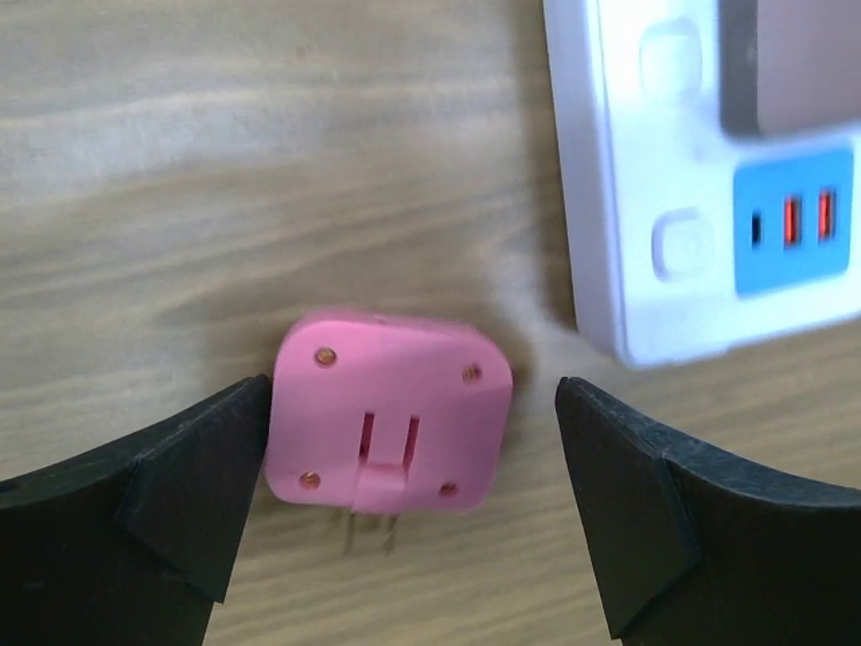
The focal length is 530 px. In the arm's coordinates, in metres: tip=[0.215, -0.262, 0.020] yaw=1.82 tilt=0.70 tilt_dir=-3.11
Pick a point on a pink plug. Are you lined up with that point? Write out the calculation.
Pink plug: at (390, 404)
Going straight down, the gripper lands at: (413, 387)
Gap right in the picture ≈ -0.007 m
Gap up in the picture ≈ -0.001 m
Picture right, in the arm's axes = (cos(yaw), sin(yaw)) = (cos(1.82), sin(1.82)) = (-0.247, 0.969)
Picture up, in the arm's axes = (-sin(yaw), cos(yaw)) = (-0.969, -0.247)
Move = gap right · picture right + gap up · picture up = -0.007 · (-0.247, 0.969) + (-0.001) · (-0.969, -0.247) = (0.003, -0.007) m
Goal = tip + move = (0.215, -0.262) + (0.003, -0.007) = (0.218, -0.269) m
Distance to move = √(0.003² + (-0.007)²) = 0.008 m
Lined up (within 0.02 m)? 0.008 < 0.02, so yes
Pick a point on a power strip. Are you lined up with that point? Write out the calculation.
Power strip: at (716, 241)
Going straight down, the gripper lands at: (413, 387)
Gap right in the picture ≈ 0.073 m
Gap up in the picture ≈ 0.040 m
Picture right, in the arm's axes = (cos(yaw), sin(yaw)) = (cos(1.82), sin(1.82)) = (-0.247, 0.969)
Picture up, in the arm's axes = (-sin(yaw), cos(yaw)) = (-0.969, -0.247)
Move = gap right · picture right + gap up · picture up = 0.073 · (-0.247, 0.969) + 0.040 · (-0.969, -0.247) = (-0.057, 0.061) m
Goal = tip + move = (0.215, -0.262) + (-0.057, 0.061) = (0.158, -0.201) m
Distance to move = √((-0.057)² + 0.061²) = 0.083 m
Lined up (within 0.02 m)? 0.083 ≥ 0.02, so no
